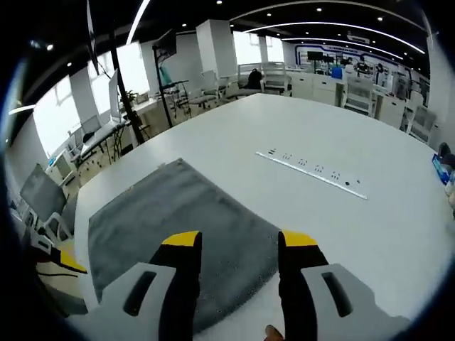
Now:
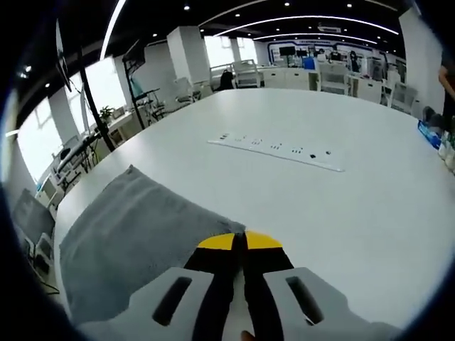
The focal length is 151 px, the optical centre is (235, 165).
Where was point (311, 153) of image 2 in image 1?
[346, 180]
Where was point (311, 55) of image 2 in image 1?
[338, 62]
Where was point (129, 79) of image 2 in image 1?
[158, 67]
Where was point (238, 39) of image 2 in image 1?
[267, 38]
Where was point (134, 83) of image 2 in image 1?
[163, 72]
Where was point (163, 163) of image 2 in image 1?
[212, 168]
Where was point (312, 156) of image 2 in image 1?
[347, 183]
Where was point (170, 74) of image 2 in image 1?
[197, 66]
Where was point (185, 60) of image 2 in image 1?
[214, 53]
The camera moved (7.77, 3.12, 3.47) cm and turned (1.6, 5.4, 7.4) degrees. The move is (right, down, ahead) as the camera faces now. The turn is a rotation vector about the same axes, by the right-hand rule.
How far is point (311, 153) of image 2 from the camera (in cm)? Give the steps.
In image 1: (346, 180)
Lens distortion: too large to triangulate
Depth ~ 24.6 cm
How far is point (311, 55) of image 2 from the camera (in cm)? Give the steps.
In image 1: (338, 62)
Lens distortion: too large to triangulate
Depth ~ 381.9 cm
